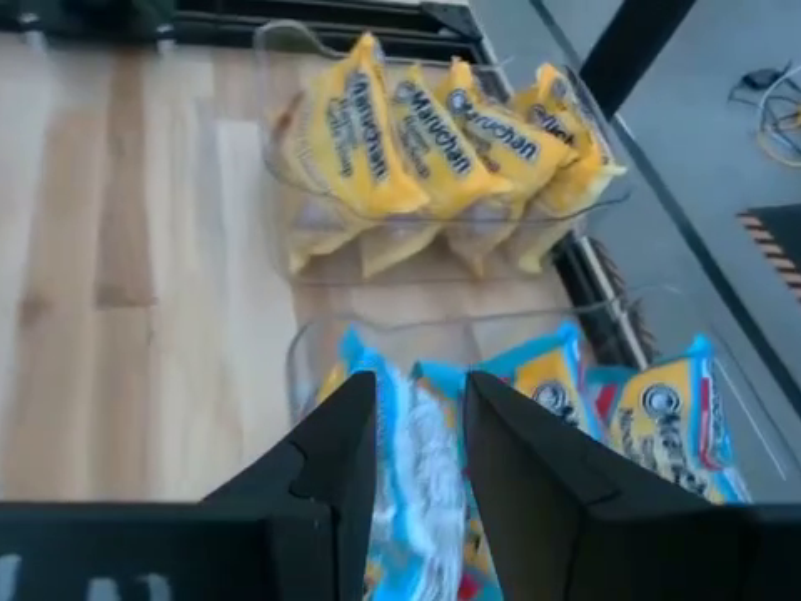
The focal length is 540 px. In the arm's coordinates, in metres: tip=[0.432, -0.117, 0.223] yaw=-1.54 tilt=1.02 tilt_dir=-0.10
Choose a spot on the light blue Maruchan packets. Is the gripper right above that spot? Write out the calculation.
Light blue Maruchan packets: at (631, 416)
Where the gripper would land: (311, 590)
Offset right in the image ≈ 0.173 m
Offset up in the image ≈ 0.086 m
Image right, in the arm's axes = (cos(yaw), sin(yaw)) = (cos(-1.54), sin(-1.54)) = (0.031, -1.000)
Image up, in the arm's axes = (-sin(yaw), cos(yaw)) = (1.000, 0.031)
Move = offset right · image right + offset up · image up = 0.173 · (0.031, -1.000) + 0.086 · (1.000, 0.031) = (0.091, -0.170) m
Target = tip + move = (0.432, -0.117) + (0.091, -0.170) = (0.523, -0.287) m
Distance to move = √(0.091² + (-0.170)²) = 0.193 m
Lined up (within 0.02 m)? 0.193 ≥ 0.02, so no
